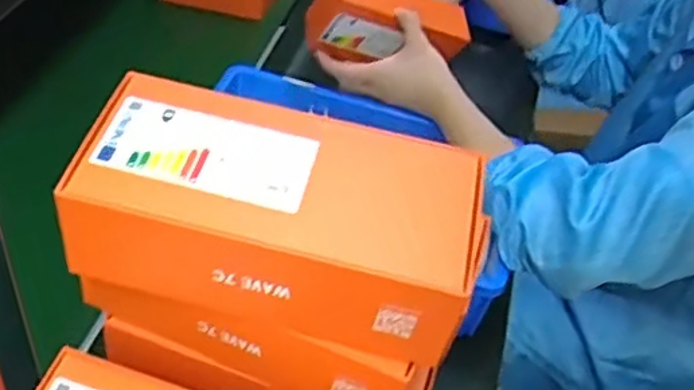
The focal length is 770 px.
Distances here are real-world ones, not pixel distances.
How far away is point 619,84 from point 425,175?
0.86 metres

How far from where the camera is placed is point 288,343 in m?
0.37

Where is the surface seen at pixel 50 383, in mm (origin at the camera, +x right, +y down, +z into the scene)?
(-144, 92, 358)

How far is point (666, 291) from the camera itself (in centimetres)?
99.6

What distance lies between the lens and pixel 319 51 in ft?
3.16

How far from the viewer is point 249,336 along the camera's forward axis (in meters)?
0.38

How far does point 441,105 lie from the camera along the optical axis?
92.8 centimetres

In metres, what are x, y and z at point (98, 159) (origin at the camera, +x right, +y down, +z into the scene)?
(-0.112, -0.016, 0.341)

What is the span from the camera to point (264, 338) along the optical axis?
0.38m

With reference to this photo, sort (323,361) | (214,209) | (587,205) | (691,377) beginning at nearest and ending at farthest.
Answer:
(214,209) < (323,361) < (587,205) < (691,377)

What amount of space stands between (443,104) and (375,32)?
4.48 inches

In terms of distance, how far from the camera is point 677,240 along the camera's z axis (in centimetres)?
73.3

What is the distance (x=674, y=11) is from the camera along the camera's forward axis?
1.09 metres

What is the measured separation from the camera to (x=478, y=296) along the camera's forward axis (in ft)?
2.52

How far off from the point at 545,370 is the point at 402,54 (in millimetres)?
468

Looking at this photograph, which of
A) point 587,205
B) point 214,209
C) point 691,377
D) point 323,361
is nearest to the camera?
point 214,209

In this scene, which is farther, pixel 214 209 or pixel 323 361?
pixel 323 361

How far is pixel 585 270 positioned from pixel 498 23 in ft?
1.82

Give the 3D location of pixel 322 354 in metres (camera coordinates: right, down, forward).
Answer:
(-0.012, 0.077, 0.368)

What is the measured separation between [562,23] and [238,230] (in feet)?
3.19

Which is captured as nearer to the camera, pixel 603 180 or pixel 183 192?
pixel 183 192

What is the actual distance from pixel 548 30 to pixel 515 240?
520 mm
